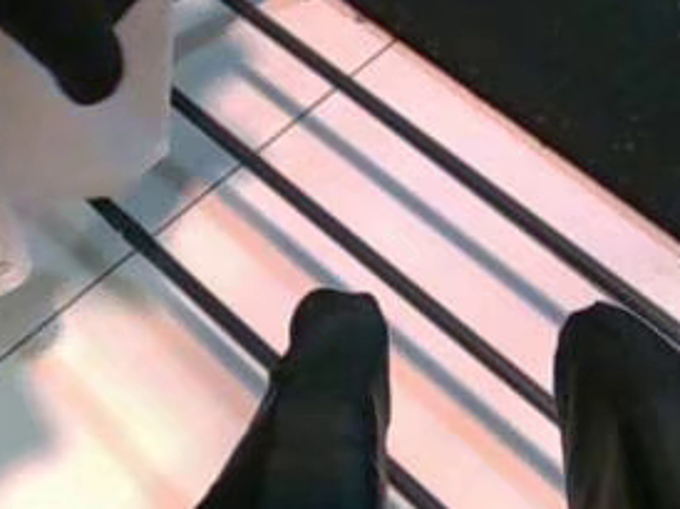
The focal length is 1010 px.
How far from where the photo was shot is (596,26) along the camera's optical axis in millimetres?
961

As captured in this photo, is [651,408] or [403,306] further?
[403,306]

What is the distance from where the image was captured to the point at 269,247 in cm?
89.7

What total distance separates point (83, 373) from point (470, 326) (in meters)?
0.33

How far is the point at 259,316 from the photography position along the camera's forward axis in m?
0.87

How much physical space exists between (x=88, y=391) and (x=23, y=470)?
3.15 inches

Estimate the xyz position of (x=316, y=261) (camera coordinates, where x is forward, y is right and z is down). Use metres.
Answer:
(0.886, -0.020, 0.007)

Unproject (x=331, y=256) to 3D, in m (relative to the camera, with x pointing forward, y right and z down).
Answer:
(0.888, -0.007, 0.002)

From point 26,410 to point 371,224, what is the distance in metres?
0.33

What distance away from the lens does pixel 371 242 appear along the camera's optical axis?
89.0 centimetres

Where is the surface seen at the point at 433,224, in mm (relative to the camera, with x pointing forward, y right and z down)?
(893, 83, -26)

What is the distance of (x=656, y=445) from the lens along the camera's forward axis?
0.07 meters

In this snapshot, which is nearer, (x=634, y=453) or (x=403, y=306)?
(x=634, y=453)

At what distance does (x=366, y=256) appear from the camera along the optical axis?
2.738 feet

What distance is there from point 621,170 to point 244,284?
13.71 inches

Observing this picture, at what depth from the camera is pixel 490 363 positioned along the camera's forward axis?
76.8 centimetres

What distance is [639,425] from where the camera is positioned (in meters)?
0.08

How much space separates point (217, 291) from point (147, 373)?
3.57 inches

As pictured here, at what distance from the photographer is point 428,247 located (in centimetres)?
88.3

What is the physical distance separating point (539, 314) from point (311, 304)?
0.76 meters
